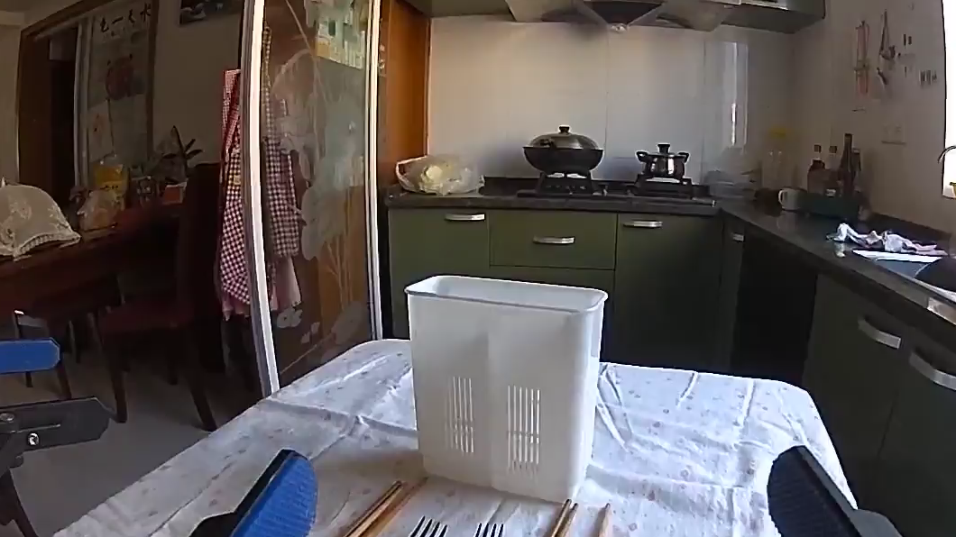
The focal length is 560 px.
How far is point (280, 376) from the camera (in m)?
1.382
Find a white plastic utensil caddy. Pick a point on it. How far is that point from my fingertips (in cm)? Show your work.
Where the fingertips would meet: at (539, 458), depth ≈ 12.9 cm
White plastic utensil caddy: at (502, 354), depth ≈ 38.7 cm
Ahead = object depth - fingertip depth = 38.7 - 12.9 = 25.8 cm
Right of the fingertips ≈ -2.4 cm
Down from the fingertips ≈ -0.2 cm
Total distance = sqrt(ahead^2 + right^2 + down^2) = sqrt(25.8^2 + (-2.4)^2 + (-0.2)^2) = 25.9 cm
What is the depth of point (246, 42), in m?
1.074
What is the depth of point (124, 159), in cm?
275.5
